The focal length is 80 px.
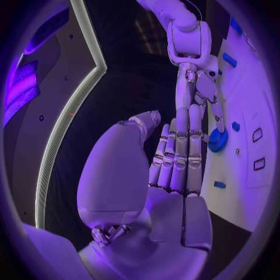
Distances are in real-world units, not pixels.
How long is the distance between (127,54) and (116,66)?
271 mm

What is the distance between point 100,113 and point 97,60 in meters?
0.883

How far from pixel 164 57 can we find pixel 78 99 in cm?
134.4

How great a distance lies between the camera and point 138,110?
0.787m

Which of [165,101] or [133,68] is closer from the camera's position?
[165,101]

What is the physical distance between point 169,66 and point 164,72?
18.1 centimetres

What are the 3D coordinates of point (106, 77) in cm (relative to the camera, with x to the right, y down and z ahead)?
(-57.9, -82.0, 106.6)

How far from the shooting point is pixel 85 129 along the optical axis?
75.4 centimetres

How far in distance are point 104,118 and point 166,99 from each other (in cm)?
69.5

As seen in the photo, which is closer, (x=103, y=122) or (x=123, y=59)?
(x=103, y=122)

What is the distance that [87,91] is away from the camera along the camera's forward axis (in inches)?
36.97

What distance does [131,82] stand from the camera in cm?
94.4

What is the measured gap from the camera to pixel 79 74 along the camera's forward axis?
2.527ft

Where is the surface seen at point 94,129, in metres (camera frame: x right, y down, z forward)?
(-0.502, -0.093, 0.754)

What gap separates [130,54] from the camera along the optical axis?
39.25 inches

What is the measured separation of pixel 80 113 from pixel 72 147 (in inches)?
15.42

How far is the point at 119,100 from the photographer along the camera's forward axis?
86.2 centimetres

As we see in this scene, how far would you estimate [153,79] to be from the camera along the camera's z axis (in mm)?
922

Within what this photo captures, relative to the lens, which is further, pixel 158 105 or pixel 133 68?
pixel 133 68

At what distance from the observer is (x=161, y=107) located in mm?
772

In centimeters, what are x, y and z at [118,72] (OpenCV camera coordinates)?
(-37.9, -90.0, 108.4)
